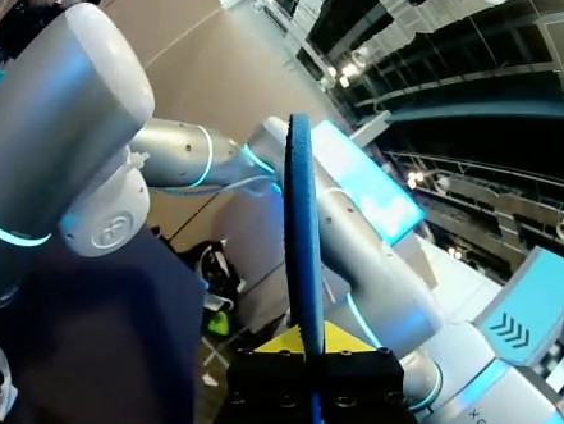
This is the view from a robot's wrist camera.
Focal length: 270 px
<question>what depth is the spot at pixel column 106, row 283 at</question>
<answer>Approximately 565 millimetres</answer>
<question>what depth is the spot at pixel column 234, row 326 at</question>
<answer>Approximately 2268 millimetres</answer>
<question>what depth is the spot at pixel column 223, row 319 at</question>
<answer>Approximately 2083 millimetres</answer>
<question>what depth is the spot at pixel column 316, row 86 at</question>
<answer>Approximately 6763 millimetres</answer>
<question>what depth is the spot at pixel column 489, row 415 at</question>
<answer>Approximately 211 millimetres</answer>
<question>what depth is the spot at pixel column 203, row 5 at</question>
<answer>Approximately 1930 millimetres</answer>
